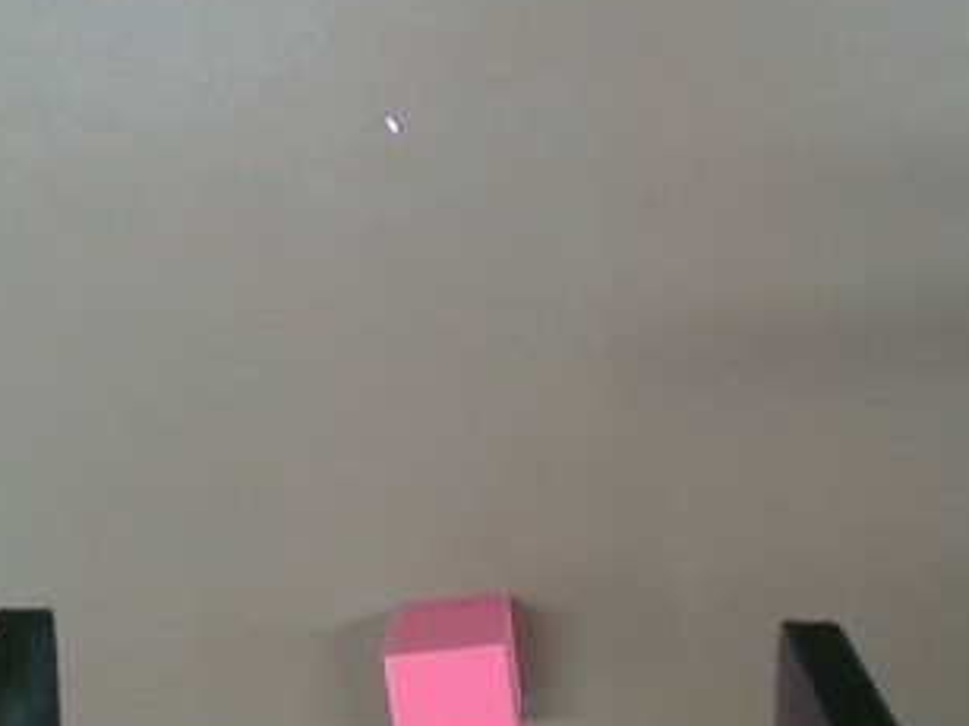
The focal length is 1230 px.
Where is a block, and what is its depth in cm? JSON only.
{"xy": [456, 673], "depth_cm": 60.3}
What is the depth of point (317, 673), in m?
0.660
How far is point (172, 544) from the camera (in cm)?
65.2
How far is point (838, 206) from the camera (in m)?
0.620
